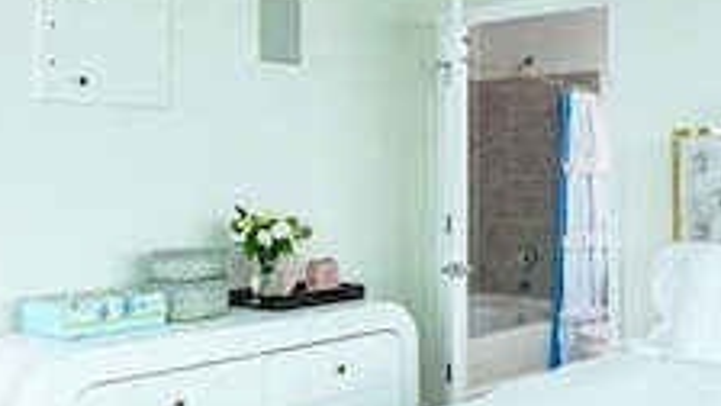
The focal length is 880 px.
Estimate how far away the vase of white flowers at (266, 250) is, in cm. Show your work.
Endpoints: (270, 209), (270, 296)
Physical size ≈ 31.5 cm
Apparent size = 296 - 209 = 87 px
Distance = focal length × physical size / apparent size = 880 × 31.5 / 87 = 318.6 cm
